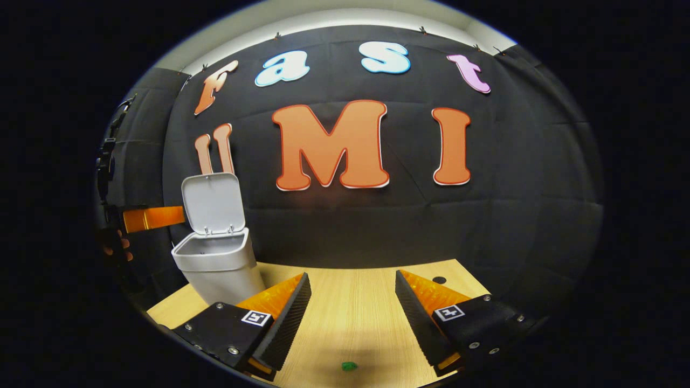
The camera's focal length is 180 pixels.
Question: Please compute the straight-line distance between the spot at pixel (276, 97) and the table seen at (356, 312).
(A) 129.8 centimeters
(B) 52.6 centimeters
(C) 203.9 centimeters
(D) 82.6 centimeters
Answer: (D) 82.6 centimeters

Question: Please compute the straight-line distance between the spot at pixel (320, 247) and the spot at pixel (211, 138).
(A) 67.7 centimeters
(B) 31.8 centimeters
Answer: (A) 67.7 centimeters

Question: Please compute the straight-line distance between the spot at pixel (448, 212) and the spot at pixel (258, 156).
(A) 122.0 centimeters
(B) 45.6 centimeters
(C) 74.6 centimeters
(D) 27.9 centimeters
Answer: (C) 74.6 centimeters

Question: Please compute the straight-line distance between the spot at pixel (306, 250) and the spot at pixel (269, 189).
(A) 61.0 centimeters
(B) 86.0 centimeters
(C) 30.7 centimeters
(D) 43.3 centimeters
Answer: (C) 30.7 centimeters

Question: What's the camera depth reading for the table seen at (356, 312)?
(A) 82.8 centimeters
(B) 10.6 centimeters
(C) 21.0 centimeters
(D) 41.7 centimeters
Answer: (D) 41.7 centimeters

Question: Looking at this photo, what's the depth of the spot at pixel (269, 189)?
(A) 57.8 centimeters
(B) 109.6 centimeters
Answer: (A) 57.8 centimeters

Question: Range to the spot at pixel (276, 97)?
(A) 106.1 centimeters
(B) 47.0 centimeters
(C) 159.4 centimeters
(D) 70.6 centimeters
Answer: (B) 47.0 centimeters

